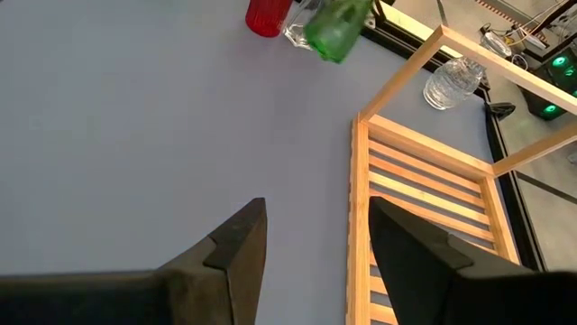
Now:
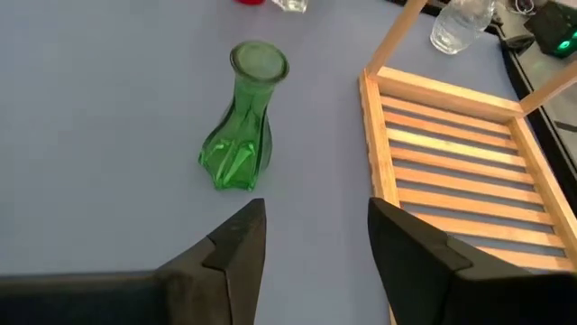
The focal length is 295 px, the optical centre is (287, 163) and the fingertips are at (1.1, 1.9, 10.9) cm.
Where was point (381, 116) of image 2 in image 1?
[367, 158]
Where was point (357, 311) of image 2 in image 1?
out of view
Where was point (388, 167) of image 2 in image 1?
[364, 208]
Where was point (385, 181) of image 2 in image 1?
[360, 221]
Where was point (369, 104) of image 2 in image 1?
[357, 146]
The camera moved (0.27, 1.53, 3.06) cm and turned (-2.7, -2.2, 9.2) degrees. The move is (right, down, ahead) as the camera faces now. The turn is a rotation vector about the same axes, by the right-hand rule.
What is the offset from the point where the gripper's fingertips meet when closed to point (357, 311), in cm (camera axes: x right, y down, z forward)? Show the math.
Match in image 1: out of view, so can't triangulate
Estimated depth ≈ 23.7 cm
Right of the camera = (x - centre x) · depth / focal length = (357 - 287) · 23.7 / 295 = 5.6 cm
Down from the camera = (y - centre y) · depth / focal length = (311 - 163) · 23.7 / 295 = 11.9 cm
From the fingertips = (right, down, depth) - fingertips = (5.6, 11.9, 23.7) - (1.1, 1.9, 10.9) = (4.5, 10.0, 12.8) cm
Would the fingertips close on that exact spot? no
